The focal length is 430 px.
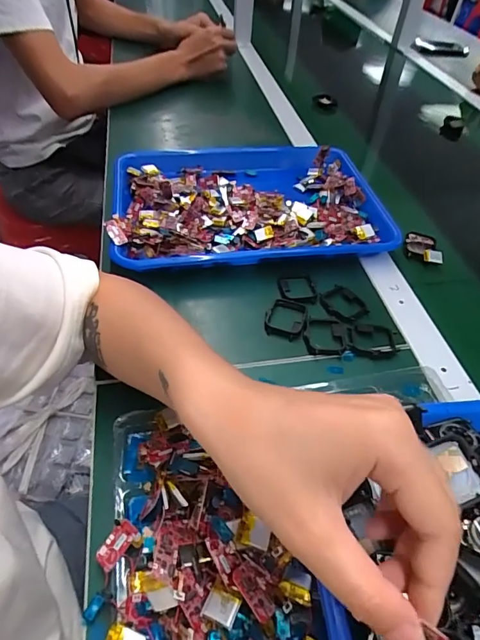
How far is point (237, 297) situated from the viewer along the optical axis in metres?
0.459

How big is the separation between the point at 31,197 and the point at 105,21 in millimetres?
889

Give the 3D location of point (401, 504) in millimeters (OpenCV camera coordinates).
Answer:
(60, 68, 159)

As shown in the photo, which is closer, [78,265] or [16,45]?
[78,265]

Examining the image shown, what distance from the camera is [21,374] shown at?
294mm

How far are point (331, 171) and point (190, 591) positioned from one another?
54.0 cm

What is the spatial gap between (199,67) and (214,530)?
1142 millimetres

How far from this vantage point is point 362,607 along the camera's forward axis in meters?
0.151

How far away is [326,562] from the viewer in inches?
6.11

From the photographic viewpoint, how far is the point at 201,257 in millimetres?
468

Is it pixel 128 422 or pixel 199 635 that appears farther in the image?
pixel 128 422

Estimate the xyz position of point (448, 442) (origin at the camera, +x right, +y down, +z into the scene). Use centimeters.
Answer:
(13.9, 8.1, 28.6)

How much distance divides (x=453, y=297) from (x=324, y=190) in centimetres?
22.1

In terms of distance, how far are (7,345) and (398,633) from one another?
252 millimetres

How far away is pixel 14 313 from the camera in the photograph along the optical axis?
268 millimetres

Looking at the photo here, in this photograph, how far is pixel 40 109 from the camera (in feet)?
3.030

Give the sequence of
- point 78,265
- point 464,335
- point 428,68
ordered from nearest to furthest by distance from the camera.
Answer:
point 78,265 < point 464,335 < point 428,68

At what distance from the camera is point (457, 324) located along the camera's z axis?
538mm

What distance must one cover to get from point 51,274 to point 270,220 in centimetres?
27.7

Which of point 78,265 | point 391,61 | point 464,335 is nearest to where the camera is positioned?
point 78,265

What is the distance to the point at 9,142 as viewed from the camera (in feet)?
3.205

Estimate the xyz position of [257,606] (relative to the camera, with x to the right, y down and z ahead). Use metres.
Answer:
(0.009, 0.157, 0.236)

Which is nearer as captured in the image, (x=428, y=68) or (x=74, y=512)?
(x=74, y=512)
